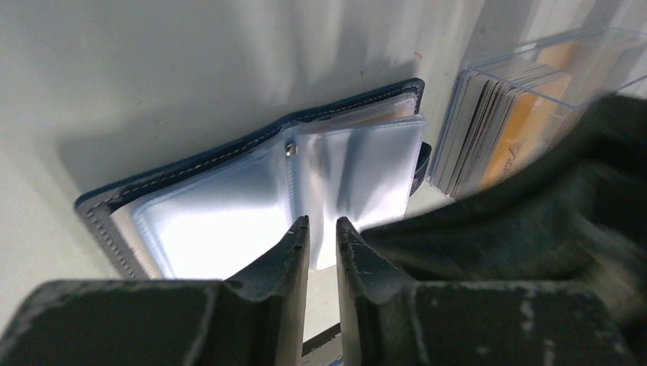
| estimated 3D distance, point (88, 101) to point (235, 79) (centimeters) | 4.5 |
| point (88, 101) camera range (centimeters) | 9.6 |
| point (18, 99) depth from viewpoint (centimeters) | 8.7 |
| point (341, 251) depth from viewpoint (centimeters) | 10.3 |
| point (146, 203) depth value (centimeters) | 11.2 |
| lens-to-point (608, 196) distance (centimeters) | 6.8 |
